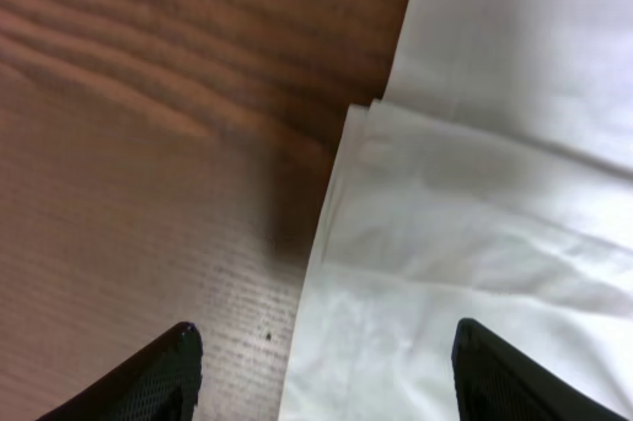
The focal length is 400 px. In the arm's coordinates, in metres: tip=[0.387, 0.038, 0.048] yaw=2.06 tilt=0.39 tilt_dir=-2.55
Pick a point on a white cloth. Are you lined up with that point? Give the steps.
White cloth: at (477, 228)
Going straight down, the gripper lands at: (322, 278)
Offset right in the image ≈ 0.057 m
Offset up in the image ≈ 0.020 m
Image right, in the arm's axes = (cos(yaw), sin(yaw)) = (cos(2.06), sin(2.06)) = (-0.470, 0.883)
Image up, in the arm's axes = (-sin(yaw), cos(yaw)) = (-0.883, -0.470)
Move = offset right × image right + offset up × image up = 0.057 × (-0.470, 0.883) + 0.020 × (-0.883, -0.470) = (-0.044, 0.041) m
Goal = tip + move = (0.387, 0.038) + (-0.044, 0.041) = (0.343, 0.079) m
Length of the move = √((-0.044)² + 0.041²) = 0.060 m
Lined up (within 0.02 m)? 0.060 ≥ 0.02, so no
